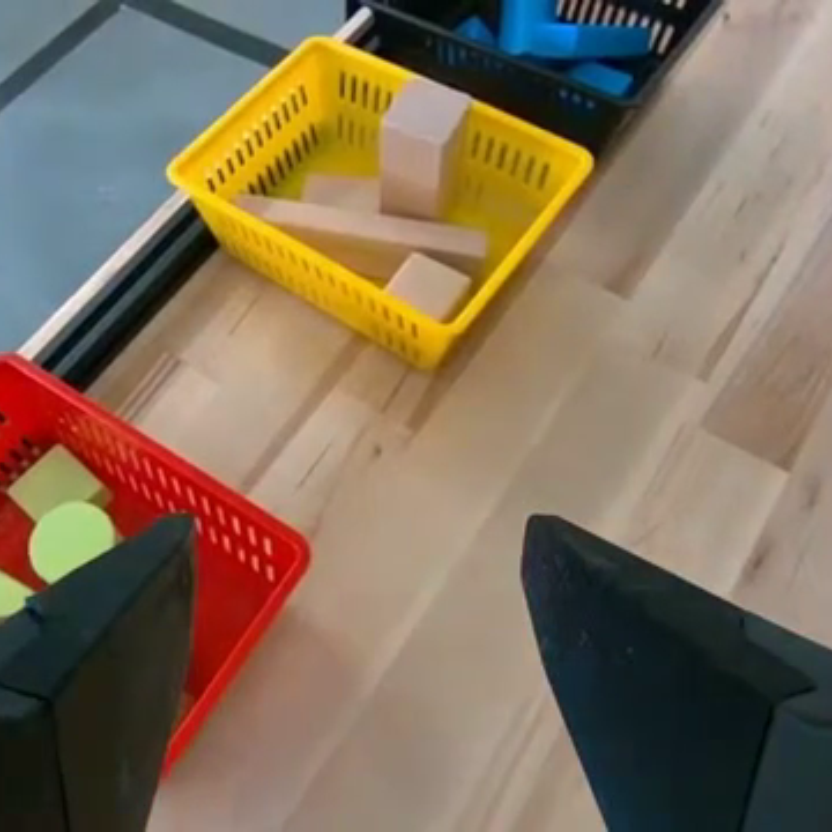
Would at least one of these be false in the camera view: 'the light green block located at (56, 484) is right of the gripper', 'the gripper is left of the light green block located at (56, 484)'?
Yes.
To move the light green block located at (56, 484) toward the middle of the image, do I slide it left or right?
Right.
